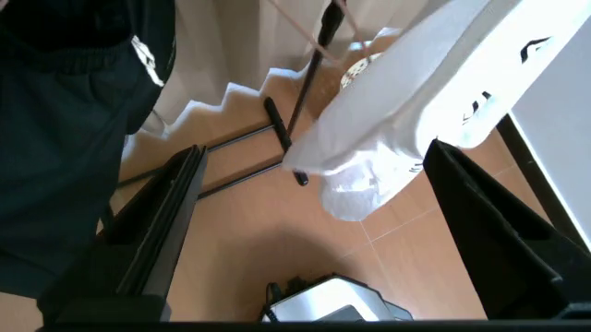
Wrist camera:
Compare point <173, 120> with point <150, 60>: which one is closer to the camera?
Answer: point <150, 60>
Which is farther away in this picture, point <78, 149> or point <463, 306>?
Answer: point <463, 306>
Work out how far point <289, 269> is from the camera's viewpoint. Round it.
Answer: around 115 centimeters
